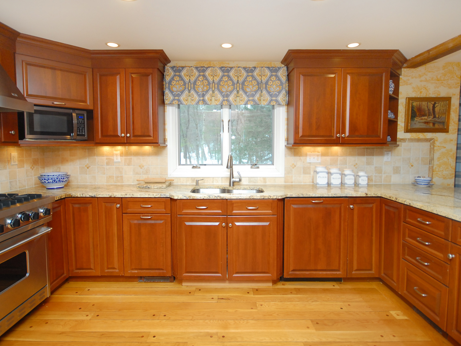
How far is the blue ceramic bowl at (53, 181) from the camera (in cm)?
261.7
